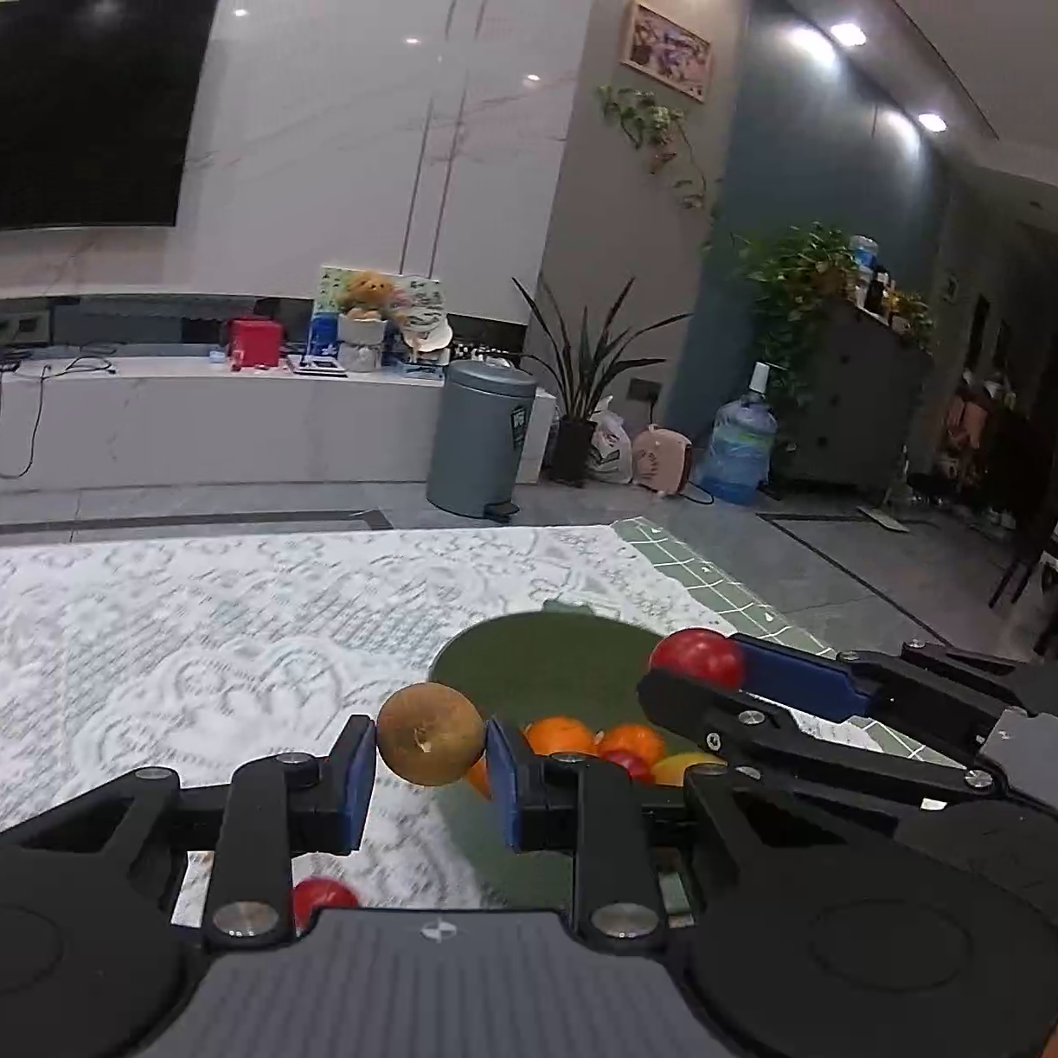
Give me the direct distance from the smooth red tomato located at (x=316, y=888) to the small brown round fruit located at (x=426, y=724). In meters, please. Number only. 0.157
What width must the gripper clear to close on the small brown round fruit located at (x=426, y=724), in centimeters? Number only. 2.5
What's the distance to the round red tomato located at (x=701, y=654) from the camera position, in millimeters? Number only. 188
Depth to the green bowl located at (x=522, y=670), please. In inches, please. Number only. 15.2
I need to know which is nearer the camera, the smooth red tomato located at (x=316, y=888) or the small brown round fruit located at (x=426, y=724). small brown round fruit
